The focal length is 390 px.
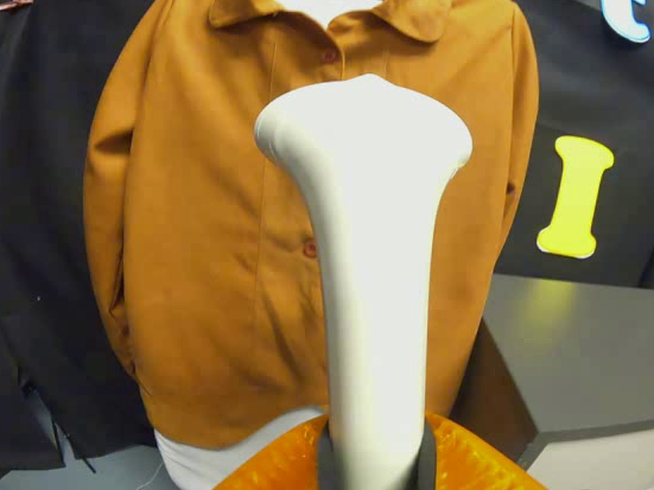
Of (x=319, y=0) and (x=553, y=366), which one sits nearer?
(x=553, y=366)

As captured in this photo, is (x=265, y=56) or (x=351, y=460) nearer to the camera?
(x=351, y=460)

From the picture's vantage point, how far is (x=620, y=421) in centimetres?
16.4

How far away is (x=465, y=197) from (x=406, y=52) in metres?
0.155

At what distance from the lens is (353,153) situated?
113 millimetres

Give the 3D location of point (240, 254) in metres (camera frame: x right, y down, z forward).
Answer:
(-0.078, 0.010, 0.342)

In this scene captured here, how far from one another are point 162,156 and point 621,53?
37.37 inches

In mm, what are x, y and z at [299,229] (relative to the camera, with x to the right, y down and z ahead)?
(-24, -15, 332)

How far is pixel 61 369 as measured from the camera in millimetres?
856

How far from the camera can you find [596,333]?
28.0cm

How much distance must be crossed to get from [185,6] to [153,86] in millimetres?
105

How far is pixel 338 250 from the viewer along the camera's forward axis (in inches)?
4.44

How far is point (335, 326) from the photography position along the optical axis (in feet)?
0.372

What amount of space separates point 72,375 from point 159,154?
0.938m

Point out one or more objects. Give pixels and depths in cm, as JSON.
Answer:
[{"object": "white garment steamer", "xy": [372, 282], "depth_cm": 10.9}, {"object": "brown button-up jacket", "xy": [205, 210], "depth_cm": 33.2}, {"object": "grey cabinet", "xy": [633, 364], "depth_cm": 22.2}]

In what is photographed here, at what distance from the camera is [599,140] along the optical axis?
0.666 meters

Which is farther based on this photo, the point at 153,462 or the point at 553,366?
the point at 153,462

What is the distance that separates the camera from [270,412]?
1.173ft
